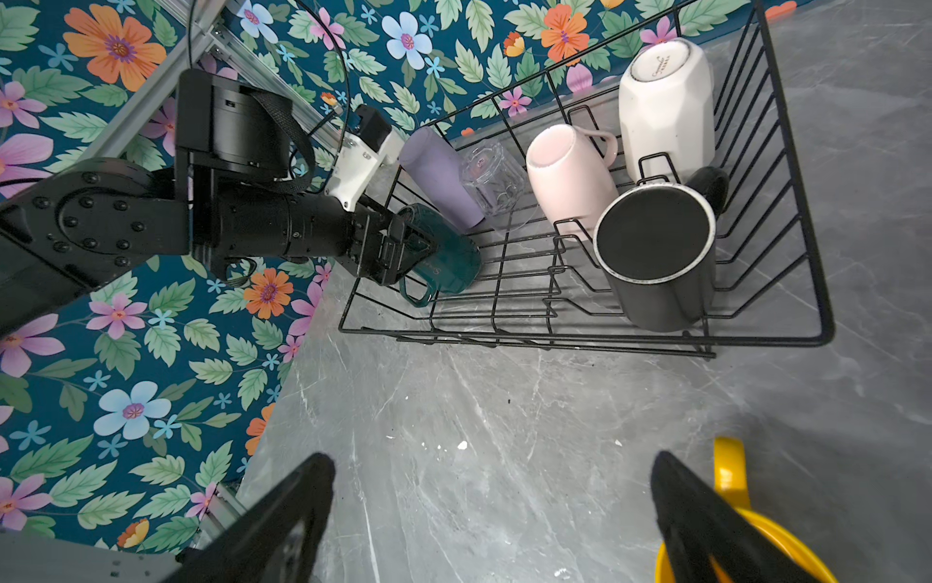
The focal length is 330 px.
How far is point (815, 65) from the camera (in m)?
0.345
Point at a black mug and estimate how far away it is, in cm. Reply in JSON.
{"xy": [655, 229], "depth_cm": 23.7}
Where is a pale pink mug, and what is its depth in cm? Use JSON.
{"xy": [568, 168], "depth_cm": 30.8}
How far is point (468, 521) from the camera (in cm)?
34.4
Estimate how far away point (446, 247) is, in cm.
41.2
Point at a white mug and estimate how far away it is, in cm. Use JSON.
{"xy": [665, 86], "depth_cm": 26.7}
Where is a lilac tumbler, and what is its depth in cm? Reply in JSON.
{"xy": [428, 159], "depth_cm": 42.0}
